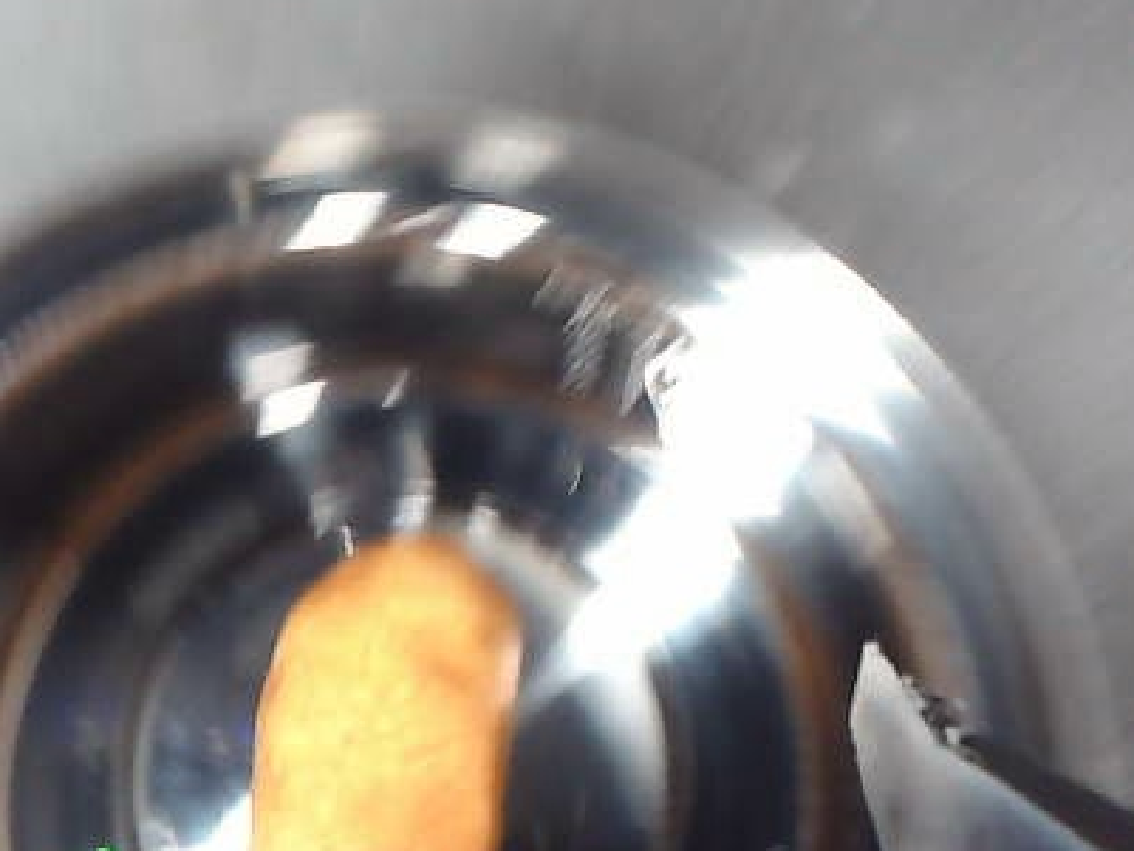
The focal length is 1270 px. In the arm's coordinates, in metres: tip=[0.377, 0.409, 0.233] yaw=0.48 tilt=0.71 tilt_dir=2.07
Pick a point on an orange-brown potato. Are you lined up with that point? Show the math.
Orange-brown potato: at (380, 756)
Spot straight below the gripper: (431, 803)
Error right in the image ≈ -0.010 m
Error up in the image ≈ 0.010 m
Image right, in the arm's axes = (cos(yaw), sin(yaw)) = (cos(0.48), sin(0.48)) = (0.887, 0.462)
Image up, in the arm's axes = (-sin(yaw), cos(yaw)) = (-0.462, 0.887)
Move = error right × image right + error up × image up = -0.010 × (0.887, 0.462) + 0.010 × (-0.462, 0.887) = (-0.013, 0.004) m
Goal = tip + move = (0.377, 0.409) + (-0.013, 0.004) = (0.364, 0.413) m
Length of the move = √((-0.013)² + 0.004²) = 0.014 m
Lined up (within 0.02 m)? 0.014 < 0.02, so yes
